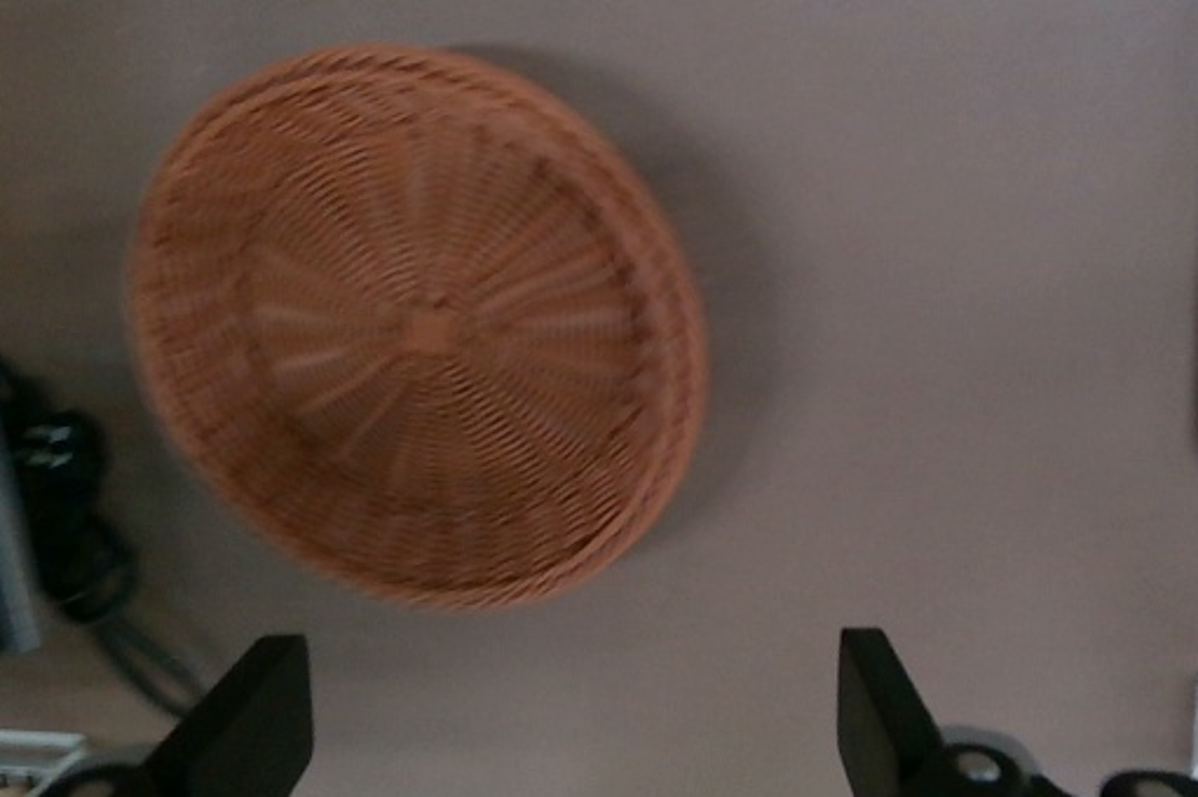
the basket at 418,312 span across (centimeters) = 28.7
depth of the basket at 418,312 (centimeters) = 48.0
